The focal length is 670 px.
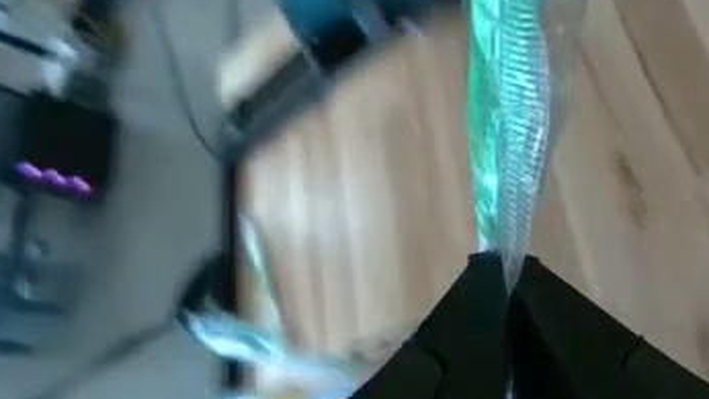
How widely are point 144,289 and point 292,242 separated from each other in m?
2.713

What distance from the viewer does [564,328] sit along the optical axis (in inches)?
3.01

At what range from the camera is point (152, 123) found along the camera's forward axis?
3.770 meters

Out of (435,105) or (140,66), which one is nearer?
(435,105)

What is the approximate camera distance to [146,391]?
296.4 centimetres

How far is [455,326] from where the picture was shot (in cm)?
7.8

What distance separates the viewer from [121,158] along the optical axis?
397.3cm

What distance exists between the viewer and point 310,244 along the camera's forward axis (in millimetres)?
696

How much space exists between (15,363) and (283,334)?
13.302 ft

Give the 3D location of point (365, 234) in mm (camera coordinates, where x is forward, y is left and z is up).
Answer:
(633, -12, -33)

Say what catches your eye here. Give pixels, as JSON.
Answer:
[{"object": "wrapper", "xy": [511, 52]}]

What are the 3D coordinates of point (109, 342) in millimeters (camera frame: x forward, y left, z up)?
(3399, 1172, -693)

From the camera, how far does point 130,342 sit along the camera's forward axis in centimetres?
323.6

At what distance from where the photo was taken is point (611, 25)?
47.5 cm

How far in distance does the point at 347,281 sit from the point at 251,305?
0.518 feet

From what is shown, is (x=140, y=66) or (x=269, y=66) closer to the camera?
(x=269, y=66)

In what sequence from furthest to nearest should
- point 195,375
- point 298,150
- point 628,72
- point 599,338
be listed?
point 195,375 → point 298,150 → point 628,72 → point 599,338

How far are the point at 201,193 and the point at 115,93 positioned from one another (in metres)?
1.666
